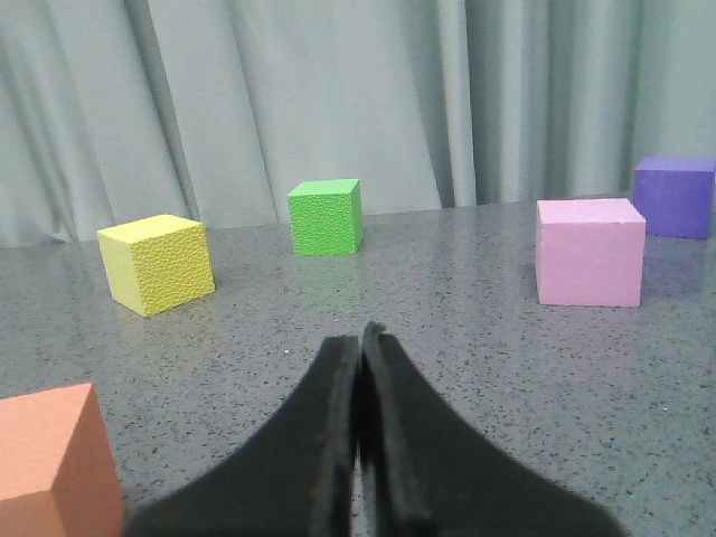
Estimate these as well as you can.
**If a laser pointer held at the orange cube located at 60,489 put its dot on the lilac cube located at 672,185, in which direction across the image was it shining, right or left?**
right

**To tow the orange cube located at 60,489 over to the lilac cube located at 672,185, which way should the robot drag it, right or left?**
right

**When painting this scene from back to front, would the orange cube located at 60,489 be painted before the yellow cube located at 158,262?**
no

